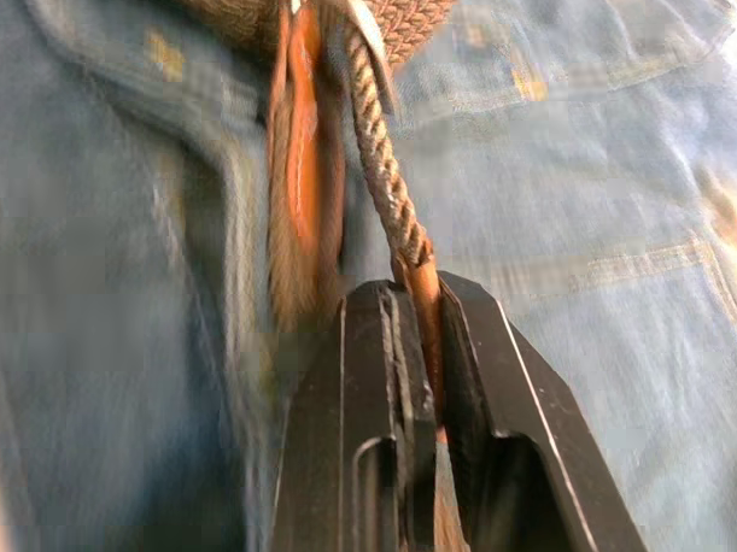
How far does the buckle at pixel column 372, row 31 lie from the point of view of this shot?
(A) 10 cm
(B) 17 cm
A
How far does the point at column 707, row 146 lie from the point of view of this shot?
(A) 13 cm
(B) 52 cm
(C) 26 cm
C
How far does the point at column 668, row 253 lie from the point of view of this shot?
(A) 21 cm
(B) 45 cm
A
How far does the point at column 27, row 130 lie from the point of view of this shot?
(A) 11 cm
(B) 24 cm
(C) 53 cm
A
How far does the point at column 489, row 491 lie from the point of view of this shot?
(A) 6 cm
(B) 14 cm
A
